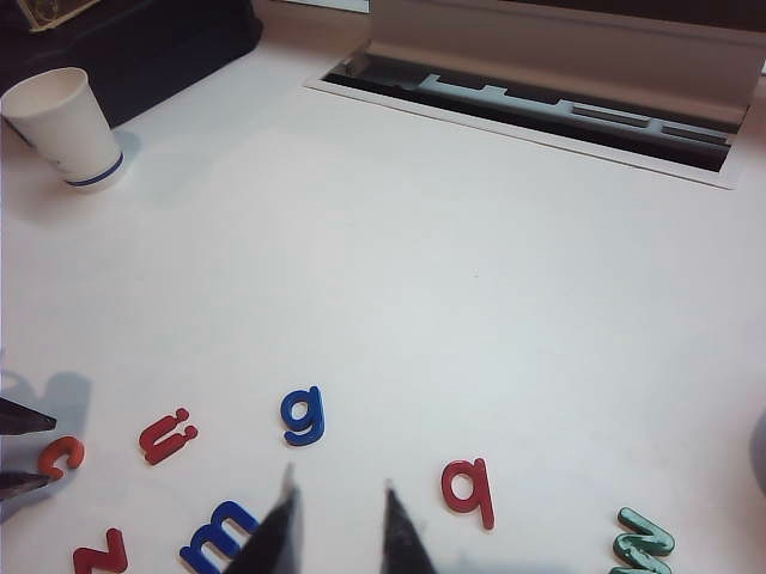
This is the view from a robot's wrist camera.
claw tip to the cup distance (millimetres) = 443
